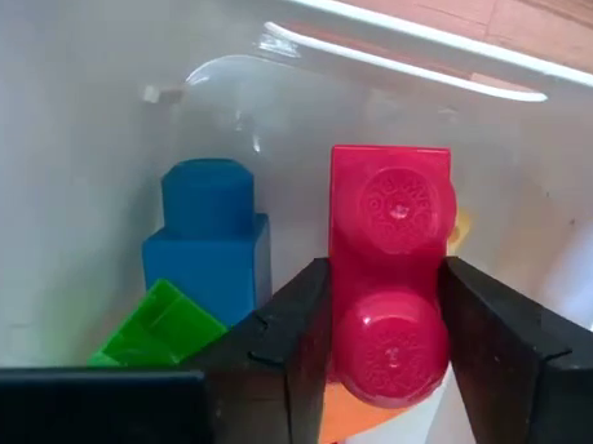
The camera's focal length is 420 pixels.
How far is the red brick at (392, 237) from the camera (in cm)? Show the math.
Physical size ≈ 5.8 cm
Opposite edges: (389, 407), (394, 146)
Apparent size = √((394 − 389)² + (407 − 146)²) = 261 px
Depth = focal length × physical size / apparent size = 420 × 5.8 / 261 = 9.3 cm
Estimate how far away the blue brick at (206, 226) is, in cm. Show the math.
Physical size ≈ 4.4 cm
Opposite edges: (206, 159), (206, 310)
Apparent size = 310 − 159 = 151 px
Depth = focal length × physical size / apparent size = 420 × 4.4 / 151 = 12.2 cm
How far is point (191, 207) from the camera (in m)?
0.12
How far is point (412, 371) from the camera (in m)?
0.09
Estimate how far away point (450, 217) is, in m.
0.10
